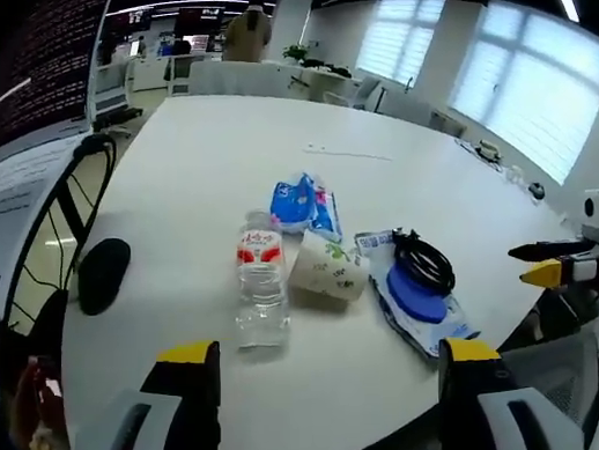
Prompt: What's the depth to the spot at pixel (319, 67) (mm)? Tell me briefly.
Response: The camera is 3005 mm from the spot at pixel (319, 67).

Prompt: depth of the spot at pixel (531, 241)
Use mm. Tell me briefly.
Response: Depth: 529 mm.

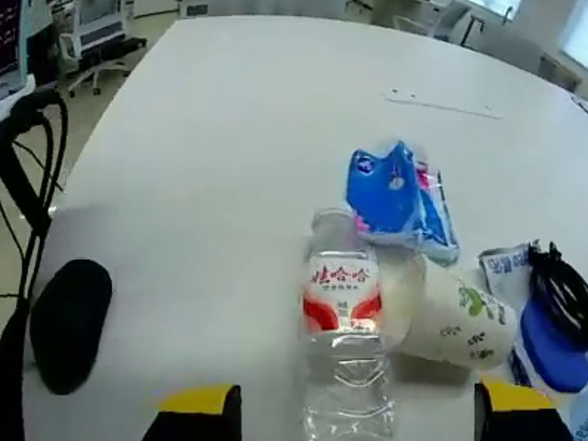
Prompt: What's the depth to the spot at pixel (210, 393) (mm)? Tell me briefly.
Response: The camera is 93 mm from the spot at pixel (210, 393).

Prompt: depth of the spot at pixel (453, 89)
Use mm. Tell me briefly.
Response: Depth: 557 mm.

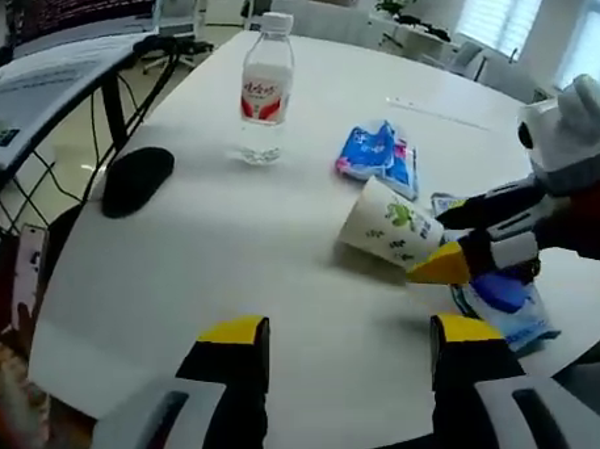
Prompt: What's the depth to the spot at pixel (387, 395) (mm)? Tell me briefly.
Response: The camera is 170 mm from the spot at pixel (387, 395).

Prompt: depth of the spot at pixel (453, 13)
Use mm. Tell me briefly.
Response: Depth: 2962 mm.

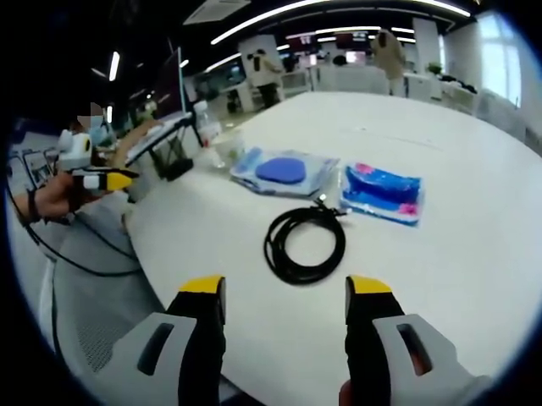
Prompt: What's the depth to the spot at pixel (361, 200) (mm)? Tell me briefly.
Response: The camera is 248 mm from the spot at pixel (361, 200).

Prompt: depth of the spot at pixel (201, 267)
Use mm. Tell me briefly.
Response: Depth: 229 mm.

